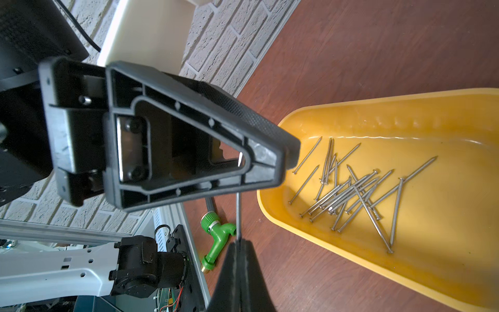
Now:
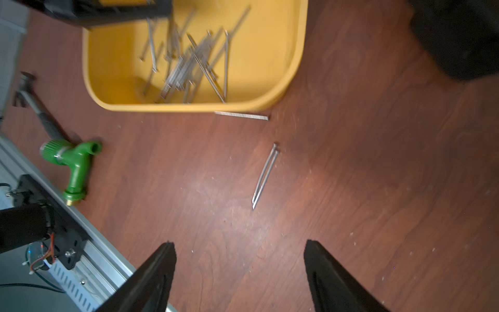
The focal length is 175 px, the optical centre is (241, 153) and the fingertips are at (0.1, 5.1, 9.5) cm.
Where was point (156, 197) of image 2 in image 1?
out of view
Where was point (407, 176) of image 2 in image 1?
out of view
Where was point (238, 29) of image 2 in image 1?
[416, 176]
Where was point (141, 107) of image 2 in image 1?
[296, 231]
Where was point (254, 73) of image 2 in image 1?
[441, 232]
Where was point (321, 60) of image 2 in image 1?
out of view
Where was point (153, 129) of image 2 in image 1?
[291, 238]
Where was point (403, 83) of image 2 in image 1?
out of view
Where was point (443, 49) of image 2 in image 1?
out of view
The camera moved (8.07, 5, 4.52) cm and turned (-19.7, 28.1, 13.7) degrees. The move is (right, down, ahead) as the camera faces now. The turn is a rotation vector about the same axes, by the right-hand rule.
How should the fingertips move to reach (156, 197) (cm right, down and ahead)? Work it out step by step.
Match in image 1: out of view, so can't triangulate
Depth ≈ 26.3 cm
Right of the camera ≈ -12.7 cm
Down from the camera ≈ 6.2 cm
Offset = (right, down, depth) - fingertips = (-12.7, 6.2, 26.3) - (0.1, 5.1, 9.5) = (-12.8, 1.1, 16.8) cm
Between the fingers? no
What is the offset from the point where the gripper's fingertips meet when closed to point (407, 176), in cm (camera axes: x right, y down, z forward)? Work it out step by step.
Match in image 1: out of view, so can't triangulate
Depth ≈ 17.1 cm
Right of the camera = (x - centre x) * depth / focal length = (407 - 241) * 17.1 / 175 = 16.2 cm
Down from the camera = (y - centre y) * depth / focal length = (176 - 153) * 17.1 / 175 = 2.2 cm
Offset = (right, down, depth) - fingertips = (16.2, 2.2, 17.1) - (0.1, 5.1, 9.5) = (16.1, -2.9, 7.6) cm
Between the fingers? no
